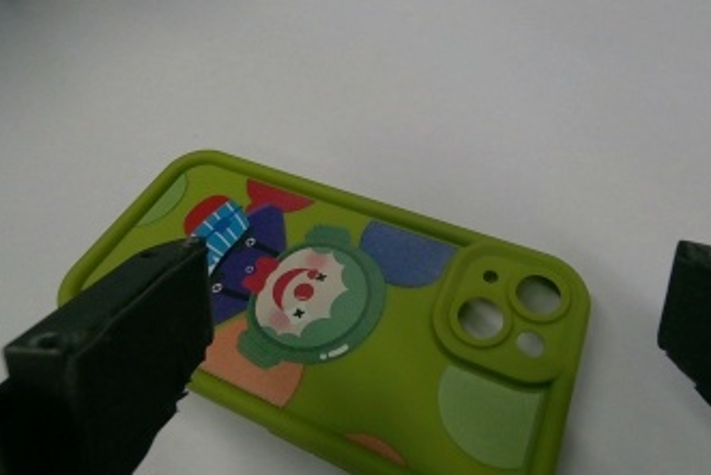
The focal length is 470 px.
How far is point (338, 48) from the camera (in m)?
0.231
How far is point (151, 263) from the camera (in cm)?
7.5
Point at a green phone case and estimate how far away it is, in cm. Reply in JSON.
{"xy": [364, 323], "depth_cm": 13.2}
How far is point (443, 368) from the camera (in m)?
0.124
